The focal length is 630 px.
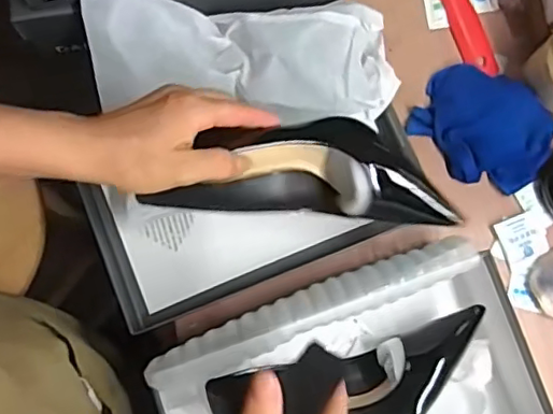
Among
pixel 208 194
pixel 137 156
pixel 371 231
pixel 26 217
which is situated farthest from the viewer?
pixel 26 217

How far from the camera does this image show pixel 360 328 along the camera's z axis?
0.579 meters

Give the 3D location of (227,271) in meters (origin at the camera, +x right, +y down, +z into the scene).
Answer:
(-0.046, 0.061, 0.604)

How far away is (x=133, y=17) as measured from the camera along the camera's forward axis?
1.757 ft

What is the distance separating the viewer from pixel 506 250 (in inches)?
23.84

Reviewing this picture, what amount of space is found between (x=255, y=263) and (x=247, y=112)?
19.3 centimetres

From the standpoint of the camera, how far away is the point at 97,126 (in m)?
0.425

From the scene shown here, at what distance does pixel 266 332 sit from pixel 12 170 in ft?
0.738

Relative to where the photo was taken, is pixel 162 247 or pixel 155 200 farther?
pixel 162 247

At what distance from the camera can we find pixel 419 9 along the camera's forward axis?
65.5 centimetres

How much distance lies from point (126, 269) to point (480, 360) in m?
0.329

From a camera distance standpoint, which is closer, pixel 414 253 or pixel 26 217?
pixel 414 253

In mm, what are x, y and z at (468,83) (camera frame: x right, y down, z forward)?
(193, -124, 622)

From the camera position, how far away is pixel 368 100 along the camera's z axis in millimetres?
520

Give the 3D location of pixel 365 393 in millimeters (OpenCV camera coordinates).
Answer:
(80, 165, 561)

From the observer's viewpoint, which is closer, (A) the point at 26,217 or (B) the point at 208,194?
(B) the point at 208,194

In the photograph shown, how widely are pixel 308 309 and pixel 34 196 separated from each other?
0.377 metres

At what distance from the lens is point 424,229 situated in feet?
1.989

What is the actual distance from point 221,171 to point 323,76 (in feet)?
0.488

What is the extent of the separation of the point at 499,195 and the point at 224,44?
0.304 meters

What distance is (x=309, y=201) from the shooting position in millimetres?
510

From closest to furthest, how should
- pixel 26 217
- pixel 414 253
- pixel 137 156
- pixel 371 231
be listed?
pixel 137 156
pixel 414 253
pixel 371 231
pixel 26 217

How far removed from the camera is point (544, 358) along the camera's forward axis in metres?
0.589
